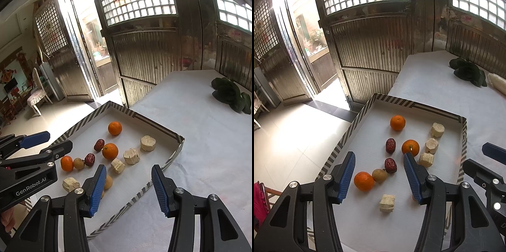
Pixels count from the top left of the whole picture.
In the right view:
Which is farther away in this picture, the brown longan seen at column 379, row 175 or pixel column 335, row 126? I'd go with pixel column 335, row 126.
I'd like to know which is nearer the camera: pixel column 449, row 170 or pixel column 465, row 184. Pixel column 465, row 184 sits closer.
Pixel column 391, row 221 is how far from the camera? Estimated at 5.8 inches.
